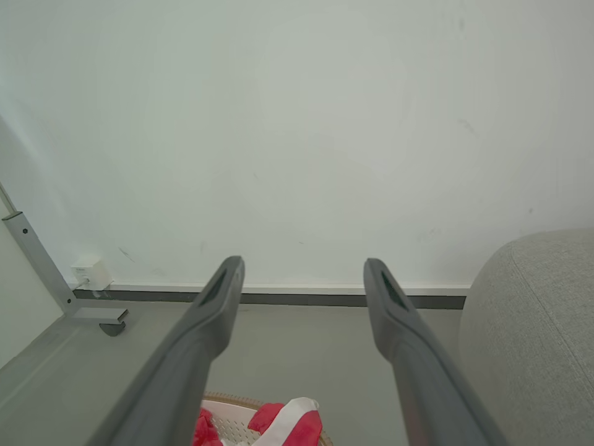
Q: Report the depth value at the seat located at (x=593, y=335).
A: 23.2 cm
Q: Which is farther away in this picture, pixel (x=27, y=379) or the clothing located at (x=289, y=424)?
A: Pixel (x=27, y=379)
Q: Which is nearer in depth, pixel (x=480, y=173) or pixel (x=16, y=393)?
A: Pixel (x=480, y=173)
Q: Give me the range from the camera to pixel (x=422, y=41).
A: 50.5 cm
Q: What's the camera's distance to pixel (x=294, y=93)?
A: 59.1 cm
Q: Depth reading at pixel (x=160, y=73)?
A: 63.6 cm
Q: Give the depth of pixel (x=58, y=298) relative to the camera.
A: 81.5 cm
